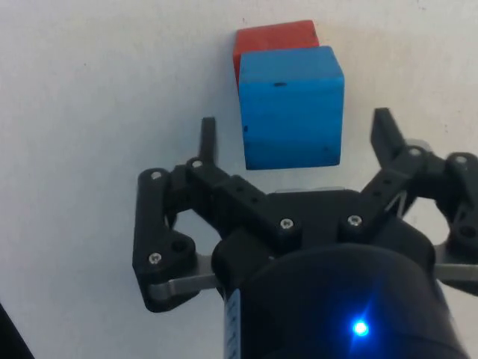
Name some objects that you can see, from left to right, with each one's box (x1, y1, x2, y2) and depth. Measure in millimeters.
- red cube: [233, 20, 320, 84]; 273 mm
- blue cube: [239, 46, 344, 170]; 217 mm

